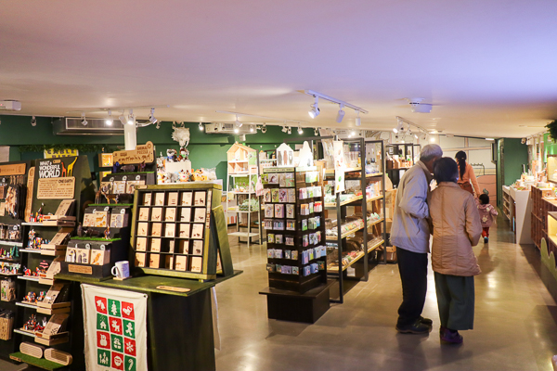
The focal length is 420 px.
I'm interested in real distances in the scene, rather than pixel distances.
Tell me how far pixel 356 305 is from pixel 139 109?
4573 millimetres

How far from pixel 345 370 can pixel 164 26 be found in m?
3.08

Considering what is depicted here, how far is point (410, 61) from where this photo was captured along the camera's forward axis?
354cm

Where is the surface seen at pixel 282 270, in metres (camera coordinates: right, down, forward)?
(0.05, 0.99, 4.88)

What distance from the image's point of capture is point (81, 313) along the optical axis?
3.92 meters

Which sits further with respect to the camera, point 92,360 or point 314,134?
point 314,134

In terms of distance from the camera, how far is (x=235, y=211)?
32.6 feet

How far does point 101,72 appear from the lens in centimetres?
398

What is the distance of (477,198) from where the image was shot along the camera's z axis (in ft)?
26.0

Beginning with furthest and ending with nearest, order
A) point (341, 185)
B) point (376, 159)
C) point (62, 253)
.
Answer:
point (376, 159) > point (341, 185) > point (62, 253)

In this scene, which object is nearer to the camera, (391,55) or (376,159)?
(391,55)

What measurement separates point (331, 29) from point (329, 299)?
3.55 meters

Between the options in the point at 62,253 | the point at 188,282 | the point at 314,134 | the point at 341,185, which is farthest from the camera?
the point at 314,134

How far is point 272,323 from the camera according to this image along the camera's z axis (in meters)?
4.82

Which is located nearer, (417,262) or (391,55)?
(391,55)

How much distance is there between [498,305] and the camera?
16.7 ft

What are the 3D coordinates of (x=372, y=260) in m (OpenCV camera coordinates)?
(1.74, 1.38, 7.69)

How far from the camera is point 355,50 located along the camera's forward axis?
321cm

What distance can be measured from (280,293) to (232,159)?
6906 mm

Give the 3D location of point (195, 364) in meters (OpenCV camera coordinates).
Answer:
(-0.69, 1.48, 3.47)

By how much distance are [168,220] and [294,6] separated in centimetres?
203

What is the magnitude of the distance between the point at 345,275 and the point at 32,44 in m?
5.26

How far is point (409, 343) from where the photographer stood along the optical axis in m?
4.13
